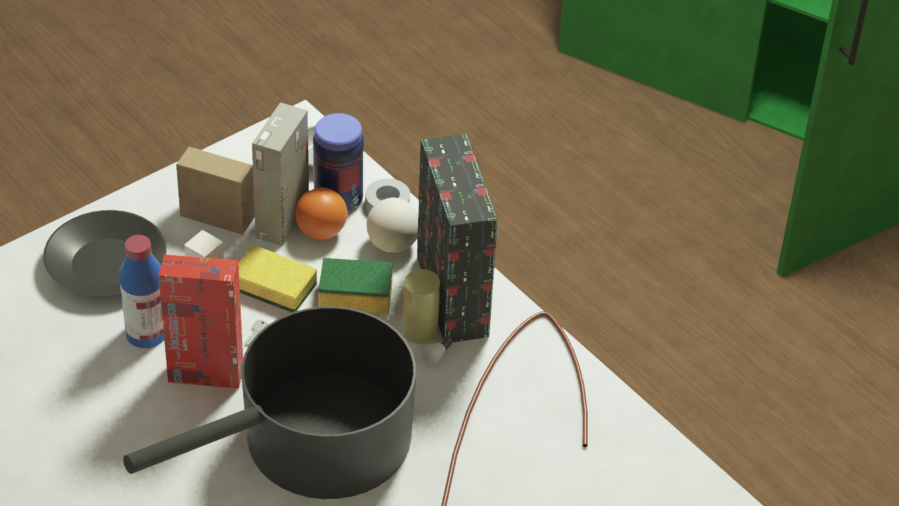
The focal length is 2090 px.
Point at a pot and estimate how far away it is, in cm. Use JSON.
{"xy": [319, 395], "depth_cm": 251.2}
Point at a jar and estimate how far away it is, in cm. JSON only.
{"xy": [339, 157], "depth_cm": 266.7}
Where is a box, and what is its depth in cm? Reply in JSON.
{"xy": [457, 235], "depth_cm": 245.5}
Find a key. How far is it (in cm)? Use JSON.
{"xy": [256, 329], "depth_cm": 258.6}
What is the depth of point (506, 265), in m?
3.90
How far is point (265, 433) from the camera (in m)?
2.37
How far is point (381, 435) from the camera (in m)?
2.36
